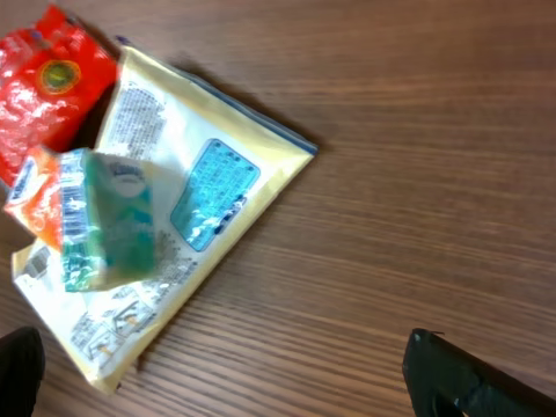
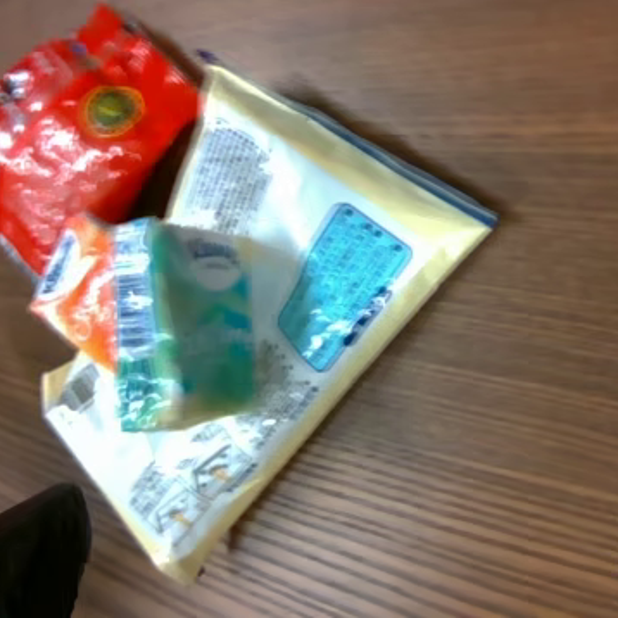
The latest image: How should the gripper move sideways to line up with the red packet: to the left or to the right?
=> Left
